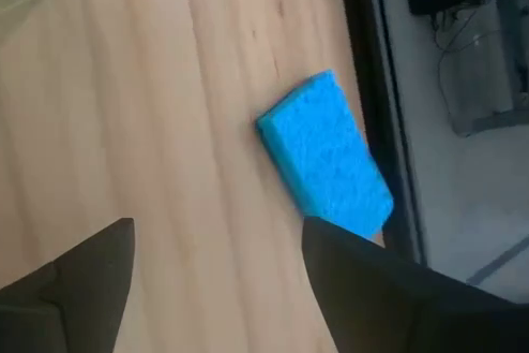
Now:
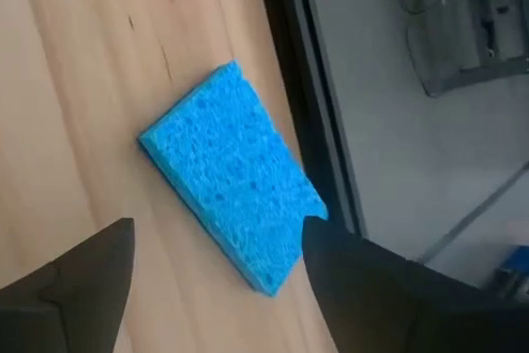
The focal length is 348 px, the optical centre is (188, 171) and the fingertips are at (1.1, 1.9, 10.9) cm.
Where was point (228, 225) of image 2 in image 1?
[320, 200]
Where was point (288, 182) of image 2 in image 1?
[365, 173]
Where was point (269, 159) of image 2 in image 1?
[352, 151]
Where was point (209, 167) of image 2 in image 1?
[309, 151]
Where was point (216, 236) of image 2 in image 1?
[307, 208]
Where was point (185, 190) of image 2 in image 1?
[290, 167]
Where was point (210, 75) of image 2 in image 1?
[312, 78]
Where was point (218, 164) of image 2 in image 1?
[315, 150]
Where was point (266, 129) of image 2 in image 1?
[350, 127]
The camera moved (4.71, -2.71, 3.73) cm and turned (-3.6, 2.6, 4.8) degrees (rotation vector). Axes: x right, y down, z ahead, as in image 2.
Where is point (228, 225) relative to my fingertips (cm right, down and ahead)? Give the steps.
Same point in image 1: (320, 200)
Lens distortion: small
Corrected for the turn = (320, 200) rotated by (3.6, -2.6, -4.8) degrees = (303, 168)
Disparity in x = 303 - 228 = 75 px
Pixels from centre = 303 - 188 = 115 px
Depth = (focal length * move right - pixels from centre * move ahead) / disparity = (348 * 4.71 - 115 * 3.73) / 75 = (1639.08 - 428.95) / 75 = 1210.13 / 75 = 16.1 cm
Right of the camera = (x - centre x) * depth / focal length = (228 - 188) * 16.1 / 348 = 1.9 cm
Down from the camera = (y - centre y) * depth / focal length = (225 - 171) * 16.1 / 348 = 2.5 cm
Offset = (right, down, depth) - fingertips = (1.9, 2.5, 16.1) - (1.1, 1.9, 10.9) = (0.8, 0.6, 5.2) cm
If I closed now, would that point be between the fingertips? no
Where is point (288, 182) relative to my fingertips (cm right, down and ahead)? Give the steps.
Same point in image 1: (365, 173)
Lens distortion: small
Corrected for the turn = (365, 173) rotated by (3.6, -2.6, -4.8) degrees = (345, 137)
Disparity in x = 345 - 288 = 57 px
Pixels from centre = 345 - 188 = 157 px
Depth = (focal length * move right - pixels from centre * move ahead) / disparity = (348 * 4.71 - 157 * 3.73) / 57 = (1639.08 - 585.61) / 57 = 1053.47 / 57 = 18.5 cm
Right of the camera = (x - centre x) * depth / focal length = (288 - 188) * 18.5 / 348 = 5.3 cm
Down from the camera = (y - centre y) * depth / focal length = (182 - 171) * 18.5 / 348 = 0.6 cm
Offset = (right, down, depth) - fingertips = (5.3, 0.6, 18.5) - (1.1, 1.9, 10.9) = (4.2, -1.3, 7.6) cm
If I closed now, would that point be between the fingertips? no
